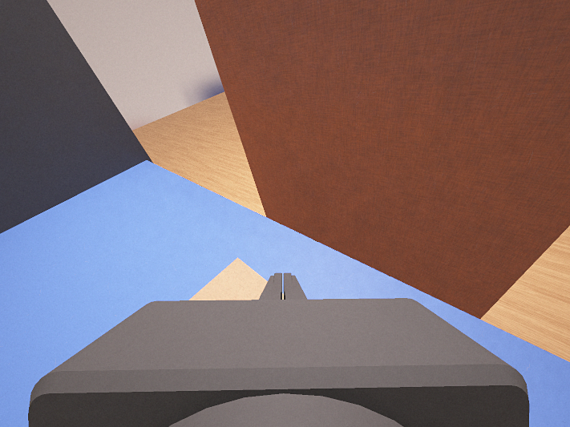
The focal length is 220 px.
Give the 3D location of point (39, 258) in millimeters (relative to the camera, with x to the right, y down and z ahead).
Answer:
(-443, 81, 398)

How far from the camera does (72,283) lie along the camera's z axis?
336mm

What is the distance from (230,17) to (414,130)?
566 mm

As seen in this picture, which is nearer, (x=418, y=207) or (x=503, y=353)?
(x=503, y=353)

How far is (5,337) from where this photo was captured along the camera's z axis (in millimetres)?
285

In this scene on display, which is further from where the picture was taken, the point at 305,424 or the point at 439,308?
the point at 439,308

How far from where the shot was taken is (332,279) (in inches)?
10.27

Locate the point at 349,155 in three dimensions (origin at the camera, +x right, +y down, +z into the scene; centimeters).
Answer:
(17.9, -16.2, 61.7)

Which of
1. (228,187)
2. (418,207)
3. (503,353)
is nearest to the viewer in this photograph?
(503,353)

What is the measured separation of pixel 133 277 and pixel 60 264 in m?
0.168

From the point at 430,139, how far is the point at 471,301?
519mm

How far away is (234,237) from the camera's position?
0.345 meters

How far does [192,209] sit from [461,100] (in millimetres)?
532

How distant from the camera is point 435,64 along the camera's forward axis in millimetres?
386

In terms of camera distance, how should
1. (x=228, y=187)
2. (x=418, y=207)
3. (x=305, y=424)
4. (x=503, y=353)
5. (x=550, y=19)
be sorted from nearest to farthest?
(x=305, y=424)
(x=503, y=353)
(x=550, y=19)
(x=418, y=207)
(x=228, y=187)

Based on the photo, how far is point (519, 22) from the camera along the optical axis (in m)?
0.304

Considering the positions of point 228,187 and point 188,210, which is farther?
point 228,187

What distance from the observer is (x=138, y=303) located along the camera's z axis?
28.7 centimetres

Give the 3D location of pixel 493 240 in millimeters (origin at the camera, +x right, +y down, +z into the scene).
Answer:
(478, 62, 503)

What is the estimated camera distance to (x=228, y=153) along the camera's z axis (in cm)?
230.5

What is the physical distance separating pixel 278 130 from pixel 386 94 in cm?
36.1

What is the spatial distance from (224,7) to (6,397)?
32.84 inches

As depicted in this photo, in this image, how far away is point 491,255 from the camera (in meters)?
0.527
